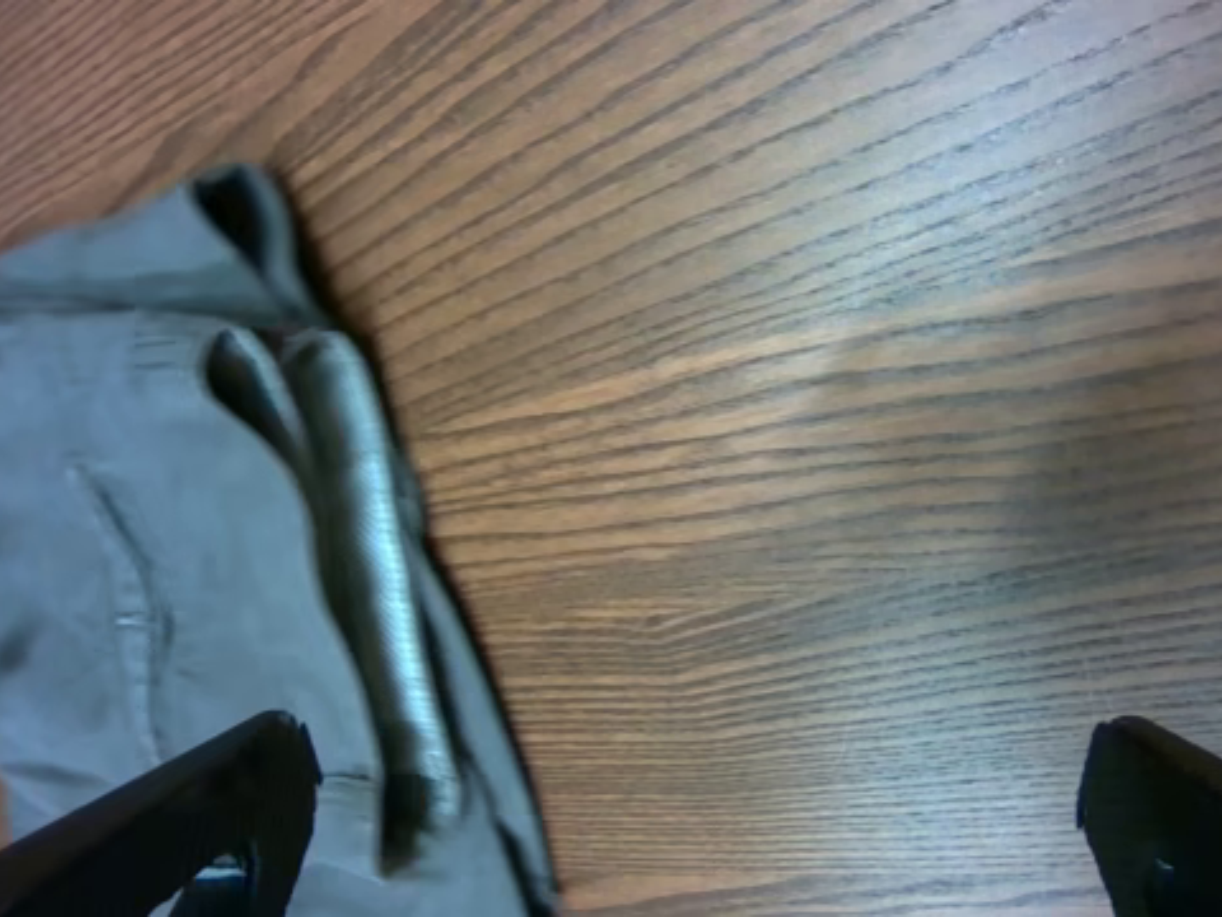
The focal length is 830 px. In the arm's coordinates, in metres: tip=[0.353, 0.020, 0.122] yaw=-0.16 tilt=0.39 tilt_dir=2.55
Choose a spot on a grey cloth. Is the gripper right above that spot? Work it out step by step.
Grey cloth: at (164, 576)
Spot straight below the gripper: (880, 462)
Offset right in the picture ≈ -0.246 m
Offset up in the picture ≈ -0.063 m
Picture right, in the arm's axes = (cos(yaw), sin(yaw)) = (cos(-0.16), sin(-0.16)) = (0.987, -0.159)
Picture up, in the arm's axes = (-sin(yaw), cos(yaw)) = (0.159, 0.987)
Move = offset right × picture right + offset up × picture up = -0.246 × (0.987, -0.159) + (-0.063) × (0.159, 0.987) = (-0.253, -0.023) m
New position = tip + move = (0.353, 0.020) + (-0.253, -0.023) = (0.100, -0.003) m
Distance to move = √((-0.253)² + (-0.023)²) = 0.254 m
Lined up (within 0.02 m)? 0.254 ≥ 0.02, so no
